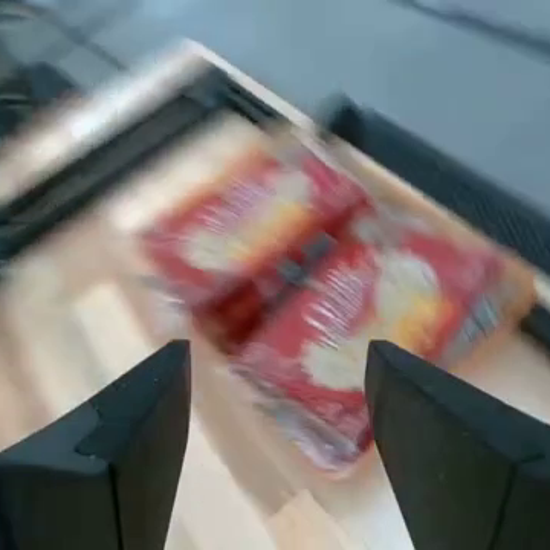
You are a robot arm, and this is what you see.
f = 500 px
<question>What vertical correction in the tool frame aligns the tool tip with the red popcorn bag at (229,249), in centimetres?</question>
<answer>down 6.3</answer>
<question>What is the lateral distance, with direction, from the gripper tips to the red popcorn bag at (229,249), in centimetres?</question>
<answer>left 1.2</answer>
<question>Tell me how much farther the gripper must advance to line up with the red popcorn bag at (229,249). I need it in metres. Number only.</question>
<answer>0.280</answer>
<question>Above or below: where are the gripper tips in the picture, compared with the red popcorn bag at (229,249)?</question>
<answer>below</answer>
